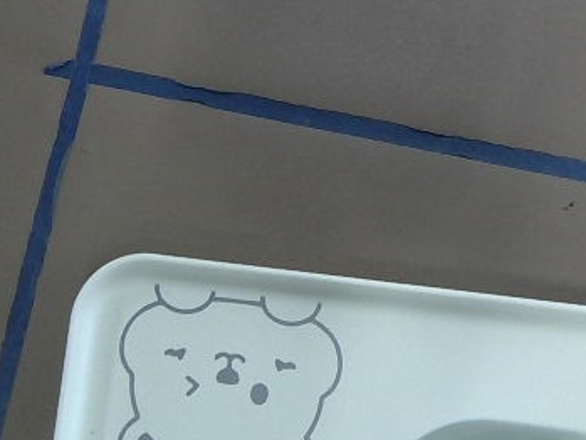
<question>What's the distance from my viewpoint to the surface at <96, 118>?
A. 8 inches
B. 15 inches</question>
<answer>B. 15 inches</answer>
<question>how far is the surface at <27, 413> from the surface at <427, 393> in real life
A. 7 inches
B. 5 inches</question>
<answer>A. 7 inches</answer>
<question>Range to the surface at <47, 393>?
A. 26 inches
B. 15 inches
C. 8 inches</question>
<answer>B. 15 inches</answer>
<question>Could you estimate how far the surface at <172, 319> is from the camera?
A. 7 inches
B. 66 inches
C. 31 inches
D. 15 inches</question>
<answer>D. 15 inches</answer>
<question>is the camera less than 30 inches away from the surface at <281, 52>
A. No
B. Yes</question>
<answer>B. Yes</answer>
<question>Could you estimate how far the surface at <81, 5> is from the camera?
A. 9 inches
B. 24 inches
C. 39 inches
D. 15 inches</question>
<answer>D. 15 inches</answer>
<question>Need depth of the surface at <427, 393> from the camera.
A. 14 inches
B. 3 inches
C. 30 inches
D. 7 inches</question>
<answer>A. 14 inches</answer>
